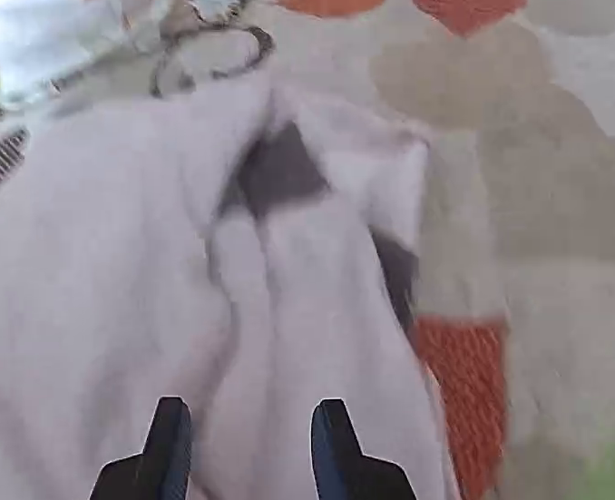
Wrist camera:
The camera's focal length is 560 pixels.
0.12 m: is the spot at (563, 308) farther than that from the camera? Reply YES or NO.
YES
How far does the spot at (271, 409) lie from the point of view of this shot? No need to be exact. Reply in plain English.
The camera sees the spot at (271, 409) at a depth of 0.19 m.
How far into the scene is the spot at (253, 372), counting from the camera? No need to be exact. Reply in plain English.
In camera coordinates, the spot at (253, 372) has a depth of 0.20 m.
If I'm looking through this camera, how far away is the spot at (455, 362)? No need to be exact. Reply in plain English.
In this image, the depth of the spot at (455, 362) is roughly 0.22 m.
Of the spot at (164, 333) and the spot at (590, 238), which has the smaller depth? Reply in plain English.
Looking at the spot at (164, 333) and the spot at (590, 238), the camera sits closer to the spot at (164, 333).
